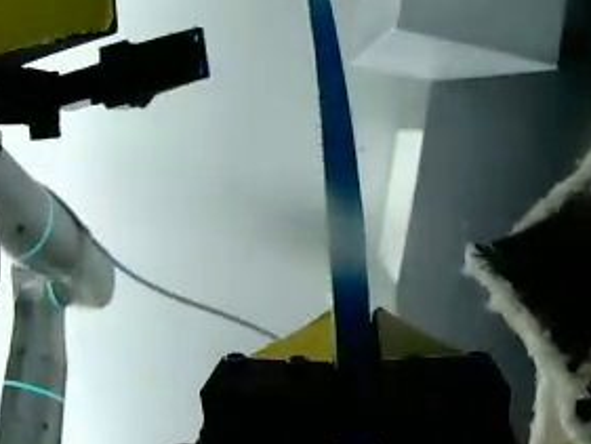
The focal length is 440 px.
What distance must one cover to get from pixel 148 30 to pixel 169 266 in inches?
34.78

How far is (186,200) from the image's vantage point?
161.5cm

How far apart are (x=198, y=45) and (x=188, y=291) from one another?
1.62 metres

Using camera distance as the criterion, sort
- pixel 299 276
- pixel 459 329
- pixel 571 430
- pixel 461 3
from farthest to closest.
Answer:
pixel 299 276
pixel 459 329
pixel 461 3
pixel 571 430

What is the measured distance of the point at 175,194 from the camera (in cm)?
161.1

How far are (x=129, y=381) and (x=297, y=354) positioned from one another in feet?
6.42

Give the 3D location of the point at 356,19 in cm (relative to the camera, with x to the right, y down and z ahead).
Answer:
(20.3, -70.6, 143.8)

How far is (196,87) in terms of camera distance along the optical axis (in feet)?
4.96

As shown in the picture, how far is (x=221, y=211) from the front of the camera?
1.62m

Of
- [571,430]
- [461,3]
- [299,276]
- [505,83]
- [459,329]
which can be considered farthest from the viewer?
[299,276]

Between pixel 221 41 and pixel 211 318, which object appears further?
pixel 211 318

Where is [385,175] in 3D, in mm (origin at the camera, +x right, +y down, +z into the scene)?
(324, -165, 1575)

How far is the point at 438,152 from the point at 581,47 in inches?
13.52

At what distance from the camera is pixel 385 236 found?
1522 millimetres

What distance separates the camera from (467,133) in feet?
1.63

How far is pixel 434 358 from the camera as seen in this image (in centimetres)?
8.4

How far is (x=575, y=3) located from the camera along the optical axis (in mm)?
267

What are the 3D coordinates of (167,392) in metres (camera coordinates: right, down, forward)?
(-0.566, 0.743, 1.777)

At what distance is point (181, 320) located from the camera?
1.70 meters

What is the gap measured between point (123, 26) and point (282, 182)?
84.4 centimetres

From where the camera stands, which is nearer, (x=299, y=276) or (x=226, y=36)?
(x=226, y=36)

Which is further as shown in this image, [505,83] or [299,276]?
[299,276]

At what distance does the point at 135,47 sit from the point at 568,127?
29.5cm
